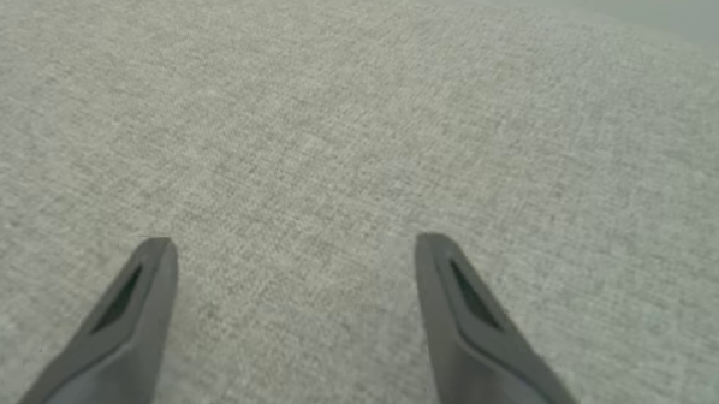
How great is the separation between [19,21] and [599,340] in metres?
0.188

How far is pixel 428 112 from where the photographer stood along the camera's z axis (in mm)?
166

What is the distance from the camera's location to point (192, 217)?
0.122 metres

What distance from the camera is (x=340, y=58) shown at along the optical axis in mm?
184

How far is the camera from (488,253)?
0.413ft

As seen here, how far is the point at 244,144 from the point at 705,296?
0.334 feet

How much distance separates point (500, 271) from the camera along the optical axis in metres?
0.123

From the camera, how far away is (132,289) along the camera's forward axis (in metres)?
0.090

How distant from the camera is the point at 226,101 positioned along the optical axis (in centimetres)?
15.7

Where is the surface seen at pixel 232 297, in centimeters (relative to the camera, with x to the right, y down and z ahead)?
(-2.4, 1.8, 10.8)

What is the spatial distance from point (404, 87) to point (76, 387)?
12.9 centimetres

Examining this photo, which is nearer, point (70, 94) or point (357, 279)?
point (357, 279)

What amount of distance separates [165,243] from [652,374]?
0.087 meters

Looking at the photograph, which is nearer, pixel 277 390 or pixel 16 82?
pixel 277 390

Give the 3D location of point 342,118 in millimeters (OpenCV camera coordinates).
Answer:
(-5, -22, 157)

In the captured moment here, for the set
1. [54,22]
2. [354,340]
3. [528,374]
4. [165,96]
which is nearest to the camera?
[528,374]

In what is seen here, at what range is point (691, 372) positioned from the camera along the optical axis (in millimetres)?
111

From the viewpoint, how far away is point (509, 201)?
13.9cm

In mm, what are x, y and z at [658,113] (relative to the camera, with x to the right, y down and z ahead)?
(84, -25, 183)

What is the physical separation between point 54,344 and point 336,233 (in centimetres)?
5.8

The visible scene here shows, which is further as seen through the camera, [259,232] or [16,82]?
[16,82]

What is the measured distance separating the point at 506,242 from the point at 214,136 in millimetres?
72

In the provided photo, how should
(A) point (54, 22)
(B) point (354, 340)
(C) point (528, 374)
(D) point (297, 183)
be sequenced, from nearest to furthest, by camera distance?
(C) point (528, 374) < (B) point (354, 340) < (D) point (297, 183) < (A) point (54, 22)
